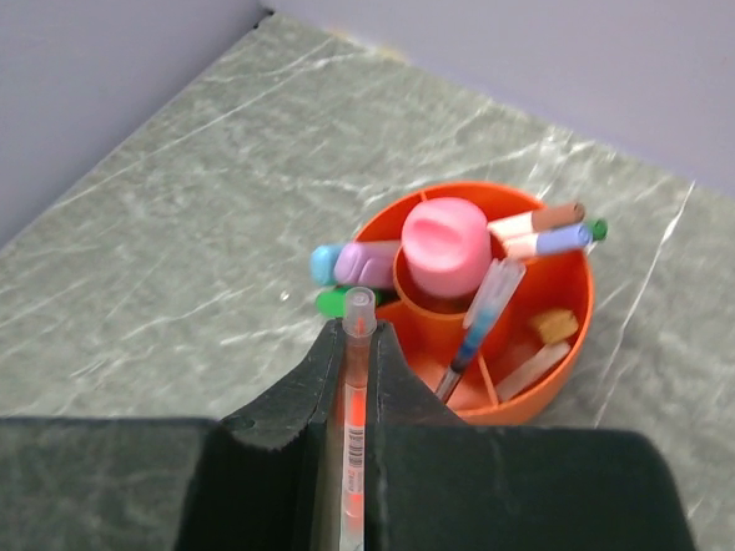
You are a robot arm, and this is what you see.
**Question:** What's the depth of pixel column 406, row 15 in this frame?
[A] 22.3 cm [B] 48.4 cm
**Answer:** B

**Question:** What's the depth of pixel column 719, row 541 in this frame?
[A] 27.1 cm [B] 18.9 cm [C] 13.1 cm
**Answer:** A

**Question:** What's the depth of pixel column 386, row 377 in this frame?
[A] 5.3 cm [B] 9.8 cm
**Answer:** B

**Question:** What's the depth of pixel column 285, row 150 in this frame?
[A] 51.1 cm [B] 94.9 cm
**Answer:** A

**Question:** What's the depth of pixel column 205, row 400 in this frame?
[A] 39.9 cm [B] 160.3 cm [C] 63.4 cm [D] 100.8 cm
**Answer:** A

